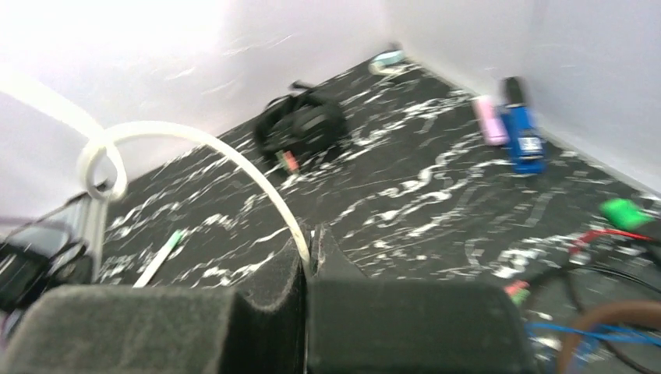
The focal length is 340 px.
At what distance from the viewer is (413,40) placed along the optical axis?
2.406ft

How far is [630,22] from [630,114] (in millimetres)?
101

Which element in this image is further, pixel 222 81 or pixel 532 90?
pixel 222 81

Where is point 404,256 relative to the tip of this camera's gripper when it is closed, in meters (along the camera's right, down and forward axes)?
(0.099, 0.065, 0.271)

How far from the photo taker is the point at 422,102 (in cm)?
62.0

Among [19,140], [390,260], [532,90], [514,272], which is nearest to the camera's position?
[514,272]

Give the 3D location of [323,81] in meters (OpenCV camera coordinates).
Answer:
(-0.017, -0.256, 0.792)

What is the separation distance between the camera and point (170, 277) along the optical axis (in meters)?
0.512

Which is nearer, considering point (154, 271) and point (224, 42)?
point (154, 271)

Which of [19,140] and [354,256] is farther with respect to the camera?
[19,140]

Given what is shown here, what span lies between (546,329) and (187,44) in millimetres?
716

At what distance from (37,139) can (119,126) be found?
0.466ft

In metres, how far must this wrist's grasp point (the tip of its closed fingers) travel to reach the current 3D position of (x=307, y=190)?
0.404

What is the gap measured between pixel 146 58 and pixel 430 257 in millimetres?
616

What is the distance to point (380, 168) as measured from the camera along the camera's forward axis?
53.7cm

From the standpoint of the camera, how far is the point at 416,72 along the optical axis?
69.6cm

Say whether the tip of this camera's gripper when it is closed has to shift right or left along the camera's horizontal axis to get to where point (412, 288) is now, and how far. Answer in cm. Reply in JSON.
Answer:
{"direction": "right", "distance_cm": 1.6}

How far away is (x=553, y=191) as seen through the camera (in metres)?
0.422

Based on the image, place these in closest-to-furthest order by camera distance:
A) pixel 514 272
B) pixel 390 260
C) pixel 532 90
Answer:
pixel 514 272, pixel 390 260, pixel 532 90

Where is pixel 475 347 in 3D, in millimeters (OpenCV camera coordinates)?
(13, 14, 30)

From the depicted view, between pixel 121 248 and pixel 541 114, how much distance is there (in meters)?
0.719

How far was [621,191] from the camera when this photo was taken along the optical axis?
396mm

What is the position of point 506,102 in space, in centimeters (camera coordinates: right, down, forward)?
(25.7, -12.9, 49.2)

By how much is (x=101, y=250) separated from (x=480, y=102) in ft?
2.332

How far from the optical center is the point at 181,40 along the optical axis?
63.9 centimetres

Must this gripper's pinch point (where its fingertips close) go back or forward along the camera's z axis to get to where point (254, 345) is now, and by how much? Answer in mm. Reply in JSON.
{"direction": "back", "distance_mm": 100}

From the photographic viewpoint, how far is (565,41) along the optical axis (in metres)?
0.420
